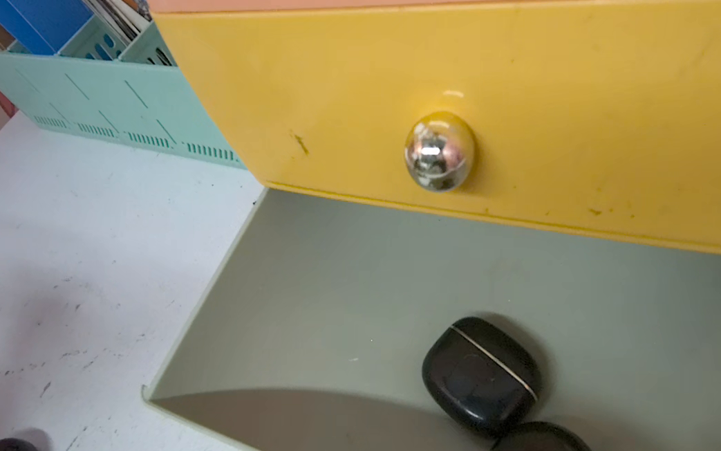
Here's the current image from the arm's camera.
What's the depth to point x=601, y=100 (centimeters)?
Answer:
12.5 cm
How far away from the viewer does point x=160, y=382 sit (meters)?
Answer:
0.196 m
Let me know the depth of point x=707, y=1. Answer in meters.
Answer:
0.099 m
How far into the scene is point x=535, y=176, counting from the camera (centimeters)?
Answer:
15.4 cm
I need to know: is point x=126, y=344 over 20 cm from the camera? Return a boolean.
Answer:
true
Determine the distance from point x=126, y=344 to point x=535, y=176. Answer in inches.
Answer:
12.3 in
